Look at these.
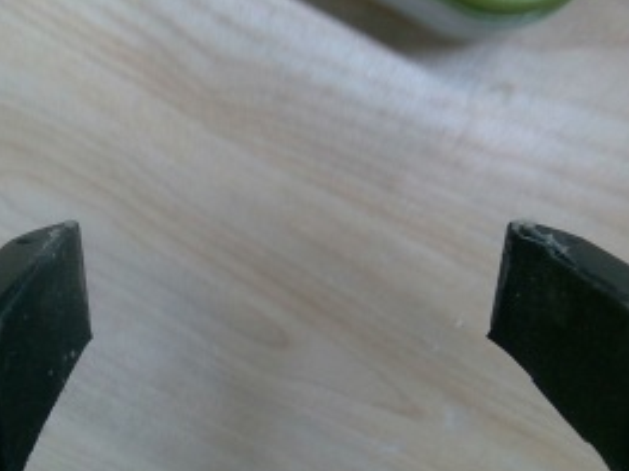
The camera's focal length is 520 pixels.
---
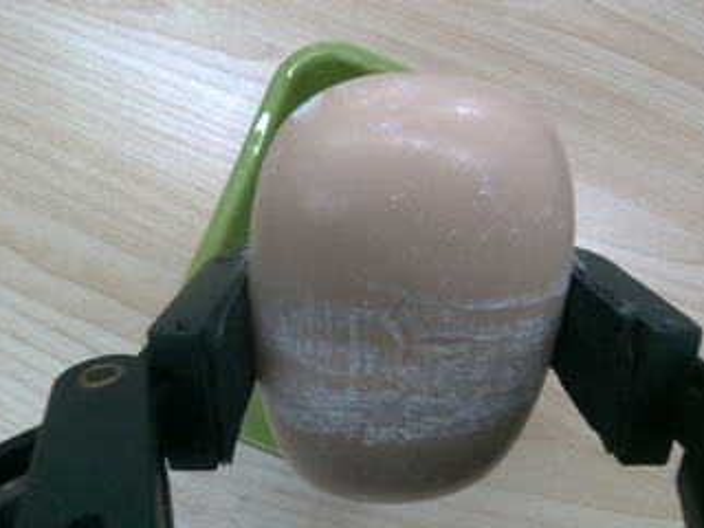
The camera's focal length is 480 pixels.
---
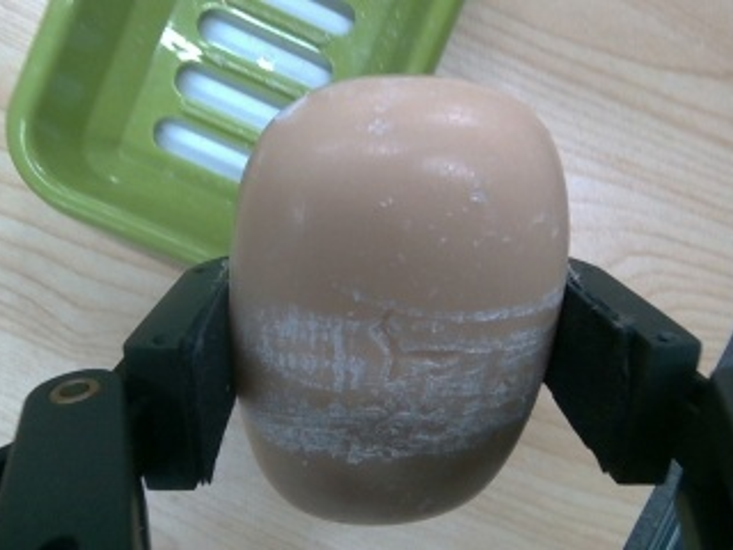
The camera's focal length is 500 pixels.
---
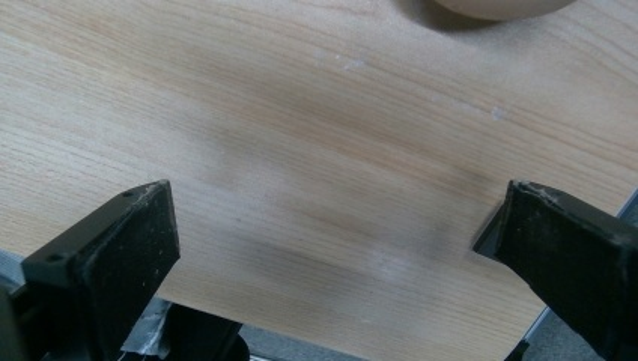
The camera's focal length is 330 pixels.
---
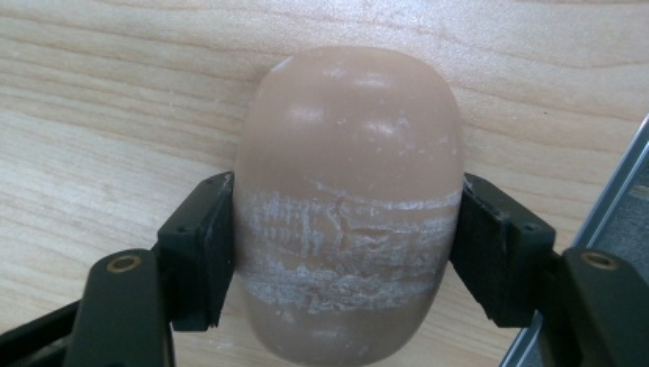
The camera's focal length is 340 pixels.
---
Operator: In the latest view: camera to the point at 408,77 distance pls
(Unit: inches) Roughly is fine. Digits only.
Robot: 3
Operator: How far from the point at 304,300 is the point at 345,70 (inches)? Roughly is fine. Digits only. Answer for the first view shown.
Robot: 3
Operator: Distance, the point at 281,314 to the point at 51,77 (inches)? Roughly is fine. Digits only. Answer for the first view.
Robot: 4
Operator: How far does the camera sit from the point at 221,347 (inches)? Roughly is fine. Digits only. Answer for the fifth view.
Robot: 5
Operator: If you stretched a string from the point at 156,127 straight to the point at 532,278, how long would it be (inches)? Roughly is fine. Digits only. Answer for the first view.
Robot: 4
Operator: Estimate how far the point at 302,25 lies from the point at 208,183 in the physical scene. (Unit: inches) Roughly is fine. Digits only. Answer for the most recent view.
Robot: 2
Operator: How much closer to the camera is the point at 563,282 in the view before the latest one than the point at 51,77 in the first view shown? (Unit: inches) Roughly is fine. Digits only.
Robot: 3
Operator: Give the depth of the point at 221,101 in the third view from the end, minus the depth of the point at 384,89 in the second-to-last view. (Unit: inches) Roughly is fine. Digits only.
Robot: 2
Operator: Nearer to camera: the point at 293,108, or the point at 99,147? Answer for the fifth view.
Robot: point at 293,108
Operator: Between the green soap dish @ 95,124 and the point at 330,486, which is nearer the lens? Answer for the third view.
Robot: point at 330,486
